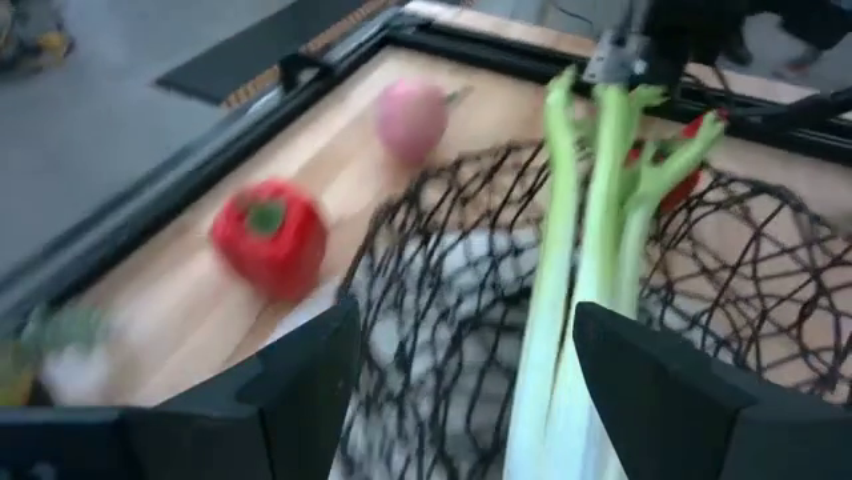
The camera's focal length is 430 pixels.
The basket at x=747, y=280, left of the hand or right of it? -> right
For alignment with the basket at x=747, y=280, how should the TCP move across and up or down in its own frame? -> right by 25.2 centimetres / down by 9.3 centimetres
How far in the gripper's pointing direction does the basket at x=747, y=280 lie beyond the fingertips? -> 22.6 centimetres
